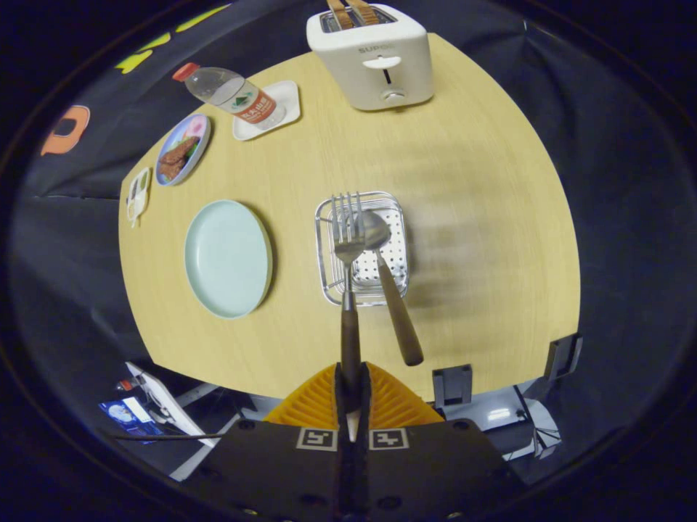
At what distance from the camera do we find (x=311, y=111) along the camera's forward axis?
29.1 centimetres

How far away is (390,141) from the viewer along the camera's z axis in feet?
0.863

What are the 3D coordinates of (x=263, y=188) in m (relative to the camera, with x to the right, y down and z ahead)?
(-0.128, -0.124, 0.318)

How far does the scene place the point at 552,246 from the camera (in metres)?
0.211

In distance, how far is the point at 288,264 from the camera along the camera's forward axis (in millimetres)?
312

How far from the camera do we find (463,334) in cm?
24.9

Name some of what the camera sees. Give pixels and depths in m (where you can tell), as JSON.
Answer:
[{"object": "wire cutlery holder", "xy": [364, 246]}, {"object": "fork", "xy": [348, 290]}, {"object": "wooden table", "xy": [466, 217], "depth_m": 0.244}, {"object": "white tray", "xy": [281, 101], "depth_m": 0.301}]

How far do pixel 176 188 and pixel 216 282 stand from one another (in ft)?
0.920

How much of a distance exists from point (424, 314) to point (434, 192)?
0.548 feet

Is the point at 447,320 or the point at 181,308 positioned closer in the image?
the point at 447,320

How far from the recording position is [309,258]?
11.91 inches

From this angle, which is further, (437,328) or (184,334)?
(184,334)

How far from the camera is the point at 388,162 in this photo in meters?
0.266

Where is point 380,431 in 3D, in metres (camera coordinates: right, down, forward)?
(0.011, 0.070, 0.060)

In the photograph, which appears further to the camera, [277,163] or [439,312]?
[277,163]

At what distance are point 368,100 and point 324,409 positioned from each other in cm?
34.5

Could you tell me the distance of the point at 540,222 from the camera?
215 millimetres

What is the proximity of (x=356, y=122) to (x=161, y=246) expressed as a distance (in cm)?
49.9
